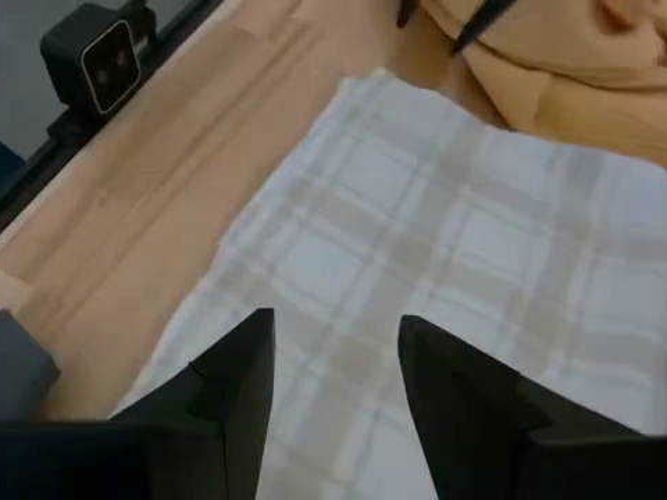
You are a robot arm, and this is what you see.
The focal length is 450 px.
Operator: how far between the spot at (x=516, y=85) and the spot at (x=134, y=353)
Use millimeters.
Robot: Roughly 303 millimeters.
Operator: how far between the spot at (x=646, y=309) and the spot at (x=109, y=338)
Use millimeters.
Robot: Roughly 296 millimeters.
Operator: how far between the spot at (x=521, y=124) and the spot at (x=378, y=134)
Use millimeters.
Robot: Roughly 105 millimeters.
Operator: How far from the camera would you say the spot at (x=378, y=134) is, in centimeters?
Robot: Roughly 31.0 centimeters.
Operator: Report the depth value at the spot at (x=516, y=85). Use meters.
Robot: About 0.327 meters.
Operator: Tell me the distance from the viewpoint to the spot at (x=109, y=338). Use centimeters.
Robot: Roughly 20.9 centimeters from the viewpoint.
